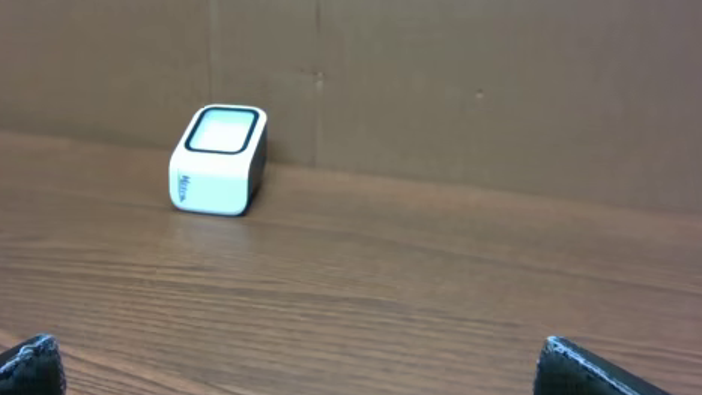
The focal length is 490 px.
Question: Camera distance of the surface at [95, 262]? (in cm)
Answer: About 43.2 cm

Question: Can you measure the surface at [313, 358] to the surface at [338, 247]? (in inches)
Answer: About 5.9 in

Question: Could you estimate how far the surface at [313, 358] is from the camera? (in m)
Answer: About 0.349 m

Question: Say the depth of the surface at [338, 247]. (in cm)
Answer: About 48.3 cm

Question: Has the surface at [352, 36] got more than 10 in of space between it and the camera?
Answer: Yep

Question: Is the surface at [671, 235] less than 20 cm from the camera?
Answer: Nope

